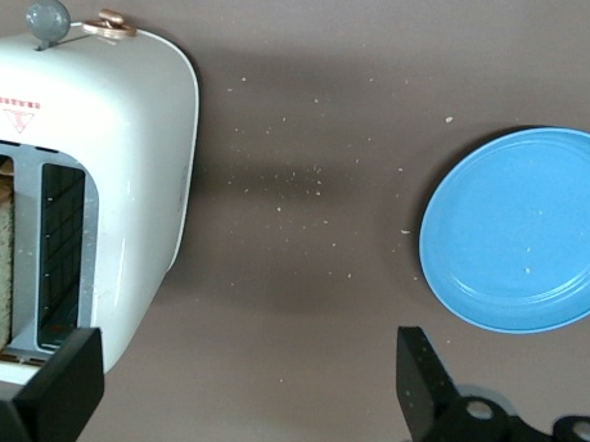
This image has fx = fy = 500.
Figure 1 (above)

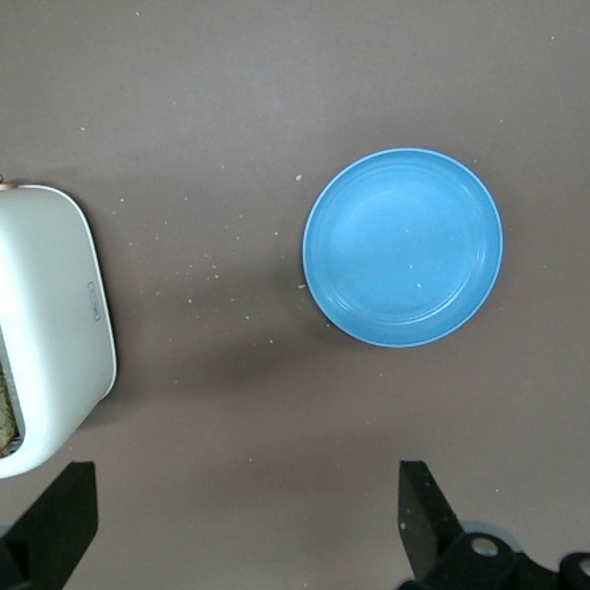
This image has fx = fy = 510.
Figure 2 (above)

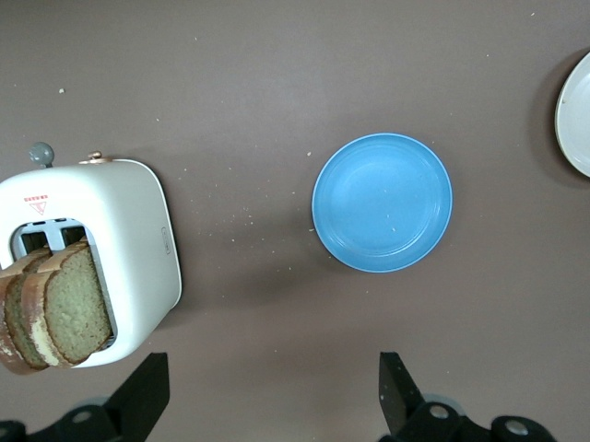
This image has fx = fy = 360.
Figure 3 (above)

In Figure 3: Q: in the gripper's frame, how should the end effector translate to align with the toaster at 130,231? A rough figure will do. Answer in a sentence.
Along its own axes, the gripper should go toward the toaster at 130,231 by 18 centimetres left and 3 centimetres up.

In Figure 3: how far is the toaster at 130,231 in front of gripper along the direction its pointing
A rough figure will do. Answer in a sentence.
Looking down the gripper's axis, the fingertips are behind the toaster at 130,231 by 23 centimetres.

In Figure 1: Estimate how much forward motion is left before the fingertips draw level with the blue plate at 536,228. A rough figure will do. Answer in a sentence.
The remaining forward travel before the fingers are even with the blue plate at 536,228 is 28 centimetres.

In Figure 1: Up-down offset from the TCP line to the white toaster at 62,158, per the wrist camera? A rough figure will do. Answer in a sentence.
The gripper-frame vertical offset from the gripper line to the white toaster at 62,158 comes out to 5 centimetres up.

